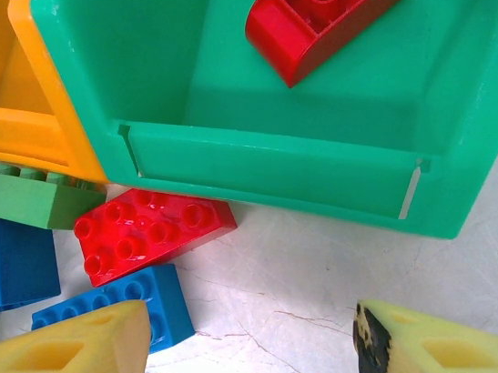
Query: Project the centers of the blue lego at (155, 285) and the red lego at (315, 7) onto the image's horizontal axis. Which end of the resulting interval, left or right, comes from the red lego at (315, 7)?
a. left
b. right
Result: b
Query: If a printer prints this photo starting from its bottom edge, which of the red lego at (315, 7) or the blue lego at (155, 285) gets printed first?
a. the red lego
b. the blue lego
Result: b
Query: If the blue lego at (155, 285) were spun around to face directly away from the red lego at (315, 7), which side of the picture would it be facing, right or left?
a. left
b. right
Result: a
